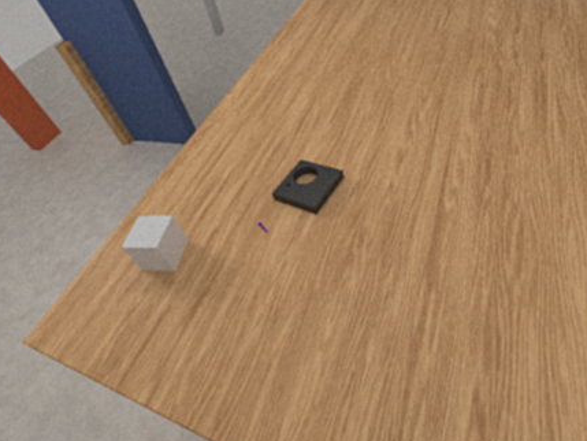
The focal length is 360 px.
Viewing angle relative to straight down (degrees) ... 43 degrees
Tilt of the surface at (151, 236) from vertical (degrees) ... 90 degrees
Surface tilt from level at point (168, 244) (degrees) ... 90 degrees
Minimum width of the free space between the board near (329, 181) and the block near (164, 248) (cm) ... 13.1 cm
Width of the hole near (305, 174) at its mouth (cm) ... 3.5 cm
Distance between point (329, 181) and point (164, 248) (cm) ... 23.0 cm
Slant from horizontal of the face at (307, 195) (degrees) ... 1 degree
